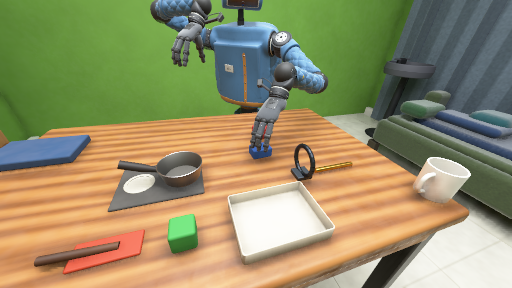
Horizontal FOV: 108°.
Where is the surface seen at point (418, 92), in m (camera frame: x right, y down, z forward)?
(1.927, -0.611, 2.227)

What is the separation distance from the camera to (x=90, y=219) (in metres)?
0.421

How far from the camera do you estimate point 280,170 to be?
0.599 m

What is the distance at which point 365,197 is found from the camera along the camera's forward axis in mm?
513

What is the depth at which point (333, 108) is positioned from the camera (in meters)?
2.940

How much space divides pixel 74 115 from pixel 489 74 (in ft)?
13.022

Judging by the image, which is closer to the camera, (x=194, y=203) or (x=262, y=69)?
(x=194, y=203)

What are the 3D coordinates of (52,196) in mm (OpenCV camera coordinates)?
(-512, 132, 472)

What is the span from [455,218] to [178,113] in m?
2.333

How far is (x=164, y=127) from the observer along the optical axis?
2.715 ft

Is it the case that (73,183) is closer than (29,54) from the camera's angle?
Yes

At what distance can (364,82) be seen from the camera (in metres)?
2.877

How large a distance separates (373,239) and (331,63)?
2613 mm

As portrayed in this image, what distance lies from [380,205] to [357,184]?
8.2 cm

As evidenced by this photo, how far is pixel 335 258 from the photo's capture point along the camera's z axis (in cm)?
37.0

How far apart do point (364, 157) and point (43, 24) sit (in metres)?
2.527

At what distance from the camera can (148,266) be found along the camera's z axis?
34.3 centimetres

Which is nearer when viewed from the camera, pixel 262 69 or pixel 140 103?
pixel 262 69

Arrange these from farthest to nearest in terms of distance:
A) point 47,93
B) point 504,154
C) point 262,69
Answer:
1. point 47,93
2. point 504,154
3. point 262,69

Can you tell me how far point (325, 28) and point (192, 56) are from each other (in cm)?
161.7

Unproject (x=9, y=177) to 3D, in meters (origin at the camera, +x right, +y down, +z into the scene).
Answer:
(-0.688, 0.093, 0.524)

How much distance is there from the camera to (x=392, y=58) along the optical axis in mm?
2460

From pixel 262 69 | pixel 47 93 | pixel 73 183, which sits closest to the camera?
pixel 73 183
